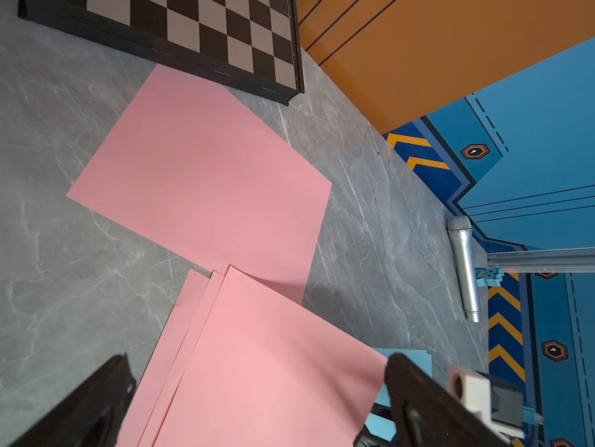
What advance is still needed to bring the fingertips level with the pink paper at (x=192, y=173)? A rough figure will do. Approx. 24 centimetres
How far should the hand move laterally to line up with the pink paper at (x=192, y=173)? A rough figure will do. Left 8 centimetres
Find the gripper-frame vertical offset from the pointing axis to the black-and-grey checkered board at (x=229, y=20). A rough figure will do. Up 14 centimetres
Compute the distance along the gripper's forward axis from the finger tips to the black-and-grey checkered board at (x=229, y=20). A rough figure will do. Approx. 33 centimetres
